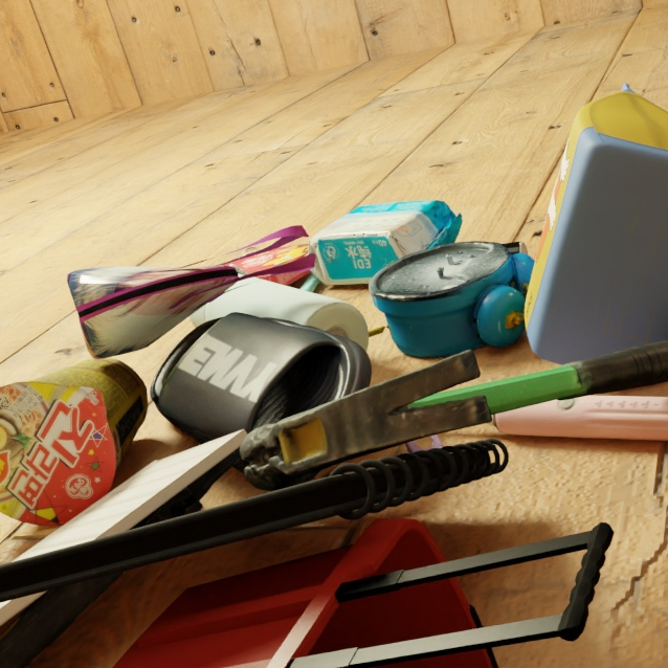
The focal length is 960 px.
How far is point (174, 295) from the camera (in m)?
0.678
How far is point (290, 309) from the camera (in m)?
0.775
